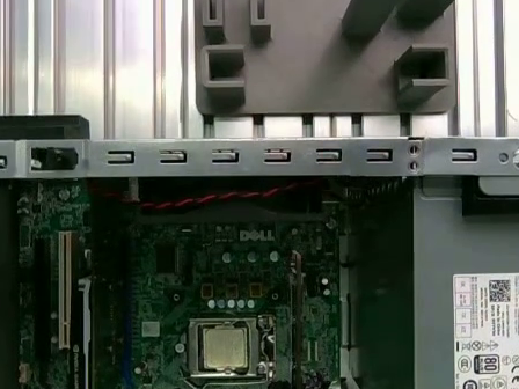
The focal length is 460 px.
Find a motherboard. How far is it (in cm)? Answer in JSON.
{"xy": [155, 318], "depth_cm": 34.9}
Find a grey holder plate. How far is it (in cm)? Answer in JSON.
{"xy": [276, 52], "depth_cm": 36.2}
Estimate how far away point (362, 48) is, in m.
0.363
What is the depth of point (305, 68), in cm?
36.2
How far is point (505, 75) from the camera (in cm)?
37.0
